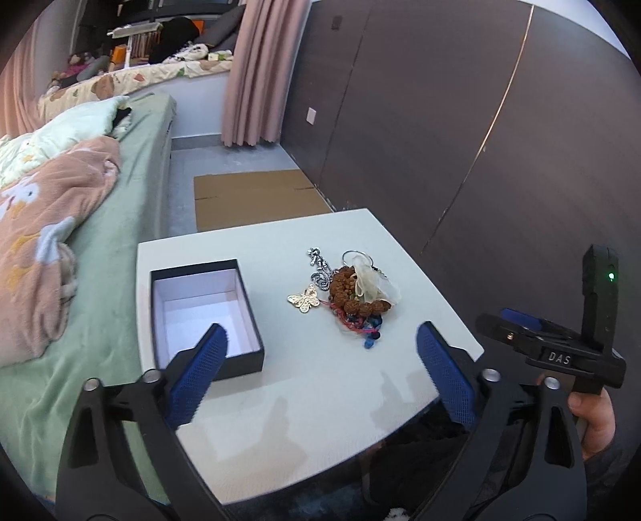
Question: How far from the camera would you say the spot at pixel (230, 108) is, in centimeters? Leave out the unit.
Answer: 130.0

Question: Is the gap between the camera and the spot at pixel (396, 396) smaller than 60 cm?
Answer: yes

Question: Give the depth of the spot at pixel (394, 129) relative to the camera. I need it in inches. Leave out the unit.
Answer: 32.3

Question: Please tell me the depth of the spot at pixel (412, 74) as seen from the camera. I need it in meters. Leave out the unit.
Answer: 0.666

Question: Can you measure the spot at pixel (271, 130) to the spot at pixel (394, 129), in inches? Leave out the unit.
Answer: 42.9

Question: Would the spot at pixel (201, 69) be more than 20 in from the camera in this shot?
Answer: yes

